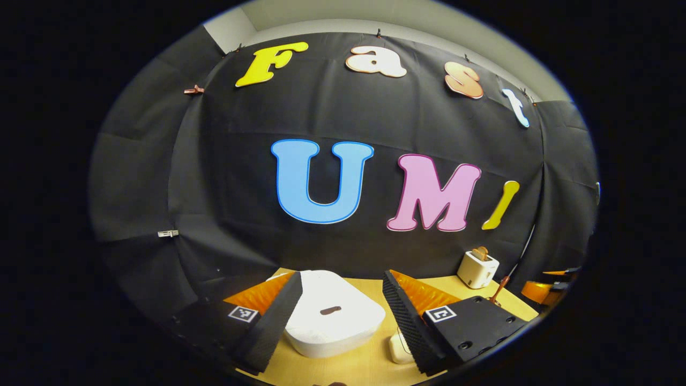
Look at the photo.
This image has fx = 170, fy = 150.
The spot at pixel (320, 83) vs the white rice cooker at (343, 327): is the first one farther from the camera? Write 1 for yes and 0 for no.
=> 1
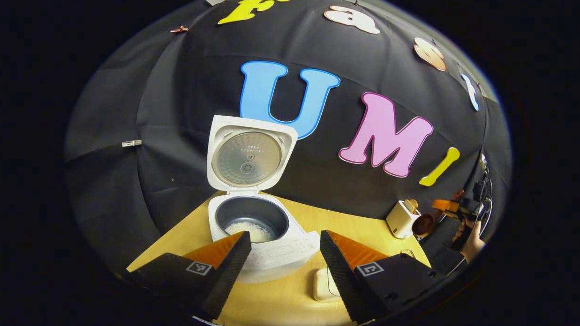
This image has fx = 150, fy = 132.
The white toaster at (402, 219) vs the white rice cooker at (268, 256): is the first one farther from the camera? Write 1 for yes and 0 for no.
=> 1
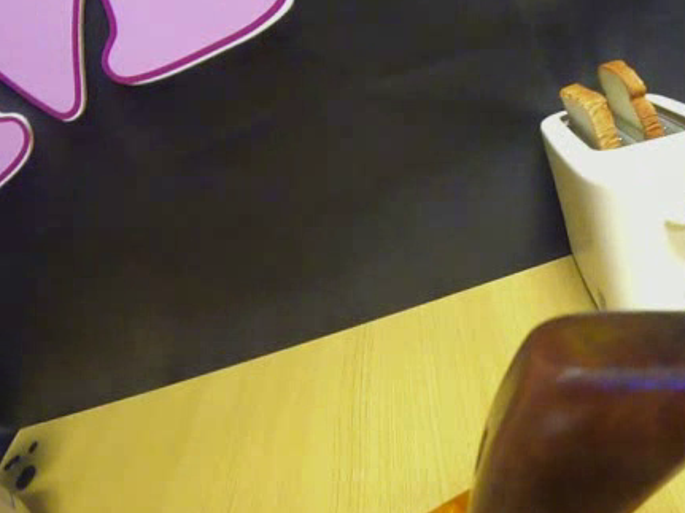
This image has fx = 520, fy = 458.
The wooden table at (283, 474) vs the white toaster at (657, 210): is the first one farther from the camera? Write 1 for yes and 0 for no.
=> 1
